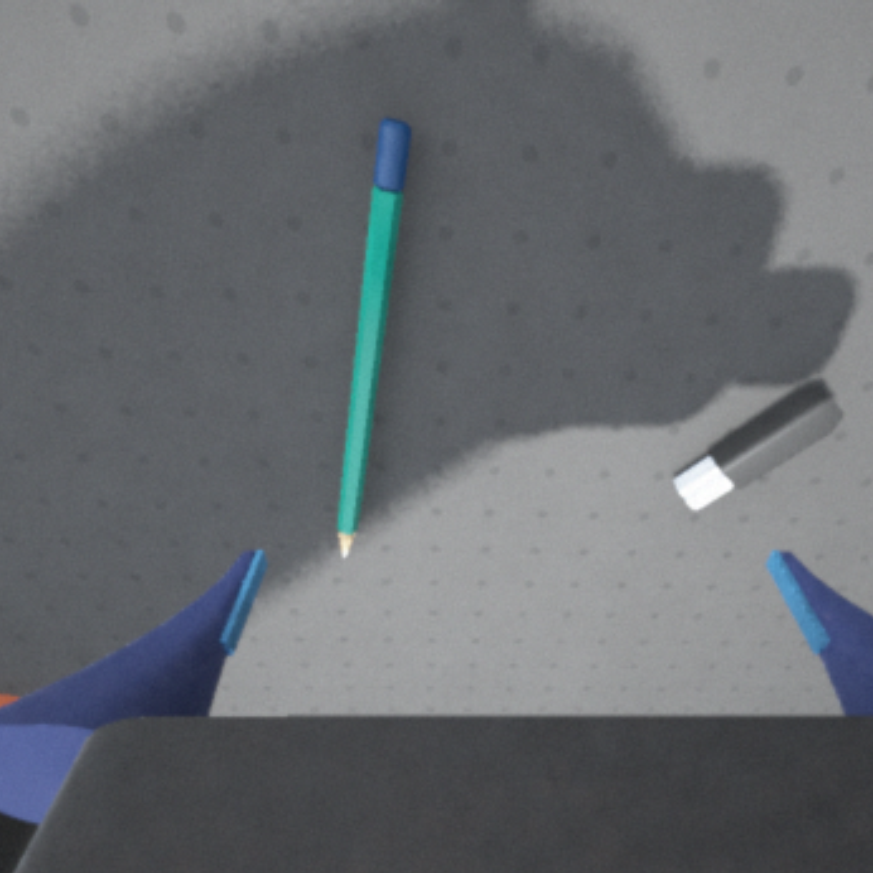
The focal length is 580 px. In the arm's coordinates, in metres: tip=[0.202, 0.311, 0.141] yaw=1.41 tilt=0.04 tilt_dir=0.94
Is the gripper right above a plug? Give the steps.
Plug: pixel (763, 445)
Where the gripper would land: (495, 379)
Gap right in the picture ≈ 0.086 m
Gap up in the picture ≈ -0.018 m
Picture right, in the arm's axes = (cos(yaw), sin(yaw)) = (cos(1.41), sin(1.41)) = (0.160, 0.987)
Picture up, in the arm's axes = (-sin(yaw), cos(yaw)) = (-0.987, 0.160)
Move = gap right × picture right + gap up × picture up = 0.086 × (0.160, 0.987) + (-0.018) × (-0.987, 0.160) = (0.032, 0.082) m
Goal = tip + move = (0.202, 0.311) + (0.032, 0.082) = (0.234, 0.393) m
Length of the move = √(0.032² + 0.082²) = 0.088 m
Lined up (within 0.02 m)? 0.088 ≥ 0.02, so no
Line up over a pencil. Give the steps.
Pencil: pixel (372, 314)
Where the gripper would land: (495, 379)
Gap right in the picture ≈ -0.034 m
Gap up in the picture ≈ 0.025 m
Picture right, in the arm's axes = (cos(yaw), sin(yaw)) = (cos(1.41), sin(1.41)) = (0.160, 0.987)
Picture up, in the arm's axes = (-sin(yaw), cos(yaw)) = (-0.987, 0.160)
Move = gap right × picture right + gap up × picture up = -0.034 × (0.160, 0.987) + 0.025 × (-0.987, 0.160) = (-0.030, -0.030) m
Goal = tip + move = (0.202, 0.311) + (-0.030, -0.030) = (0.172, 0.281) m
Length of the move = √((-0.030)² + (-0.030)²) = 0.042 m
Lined up already (within 0.02 m)? 0.042 ≥ 0.02, so no
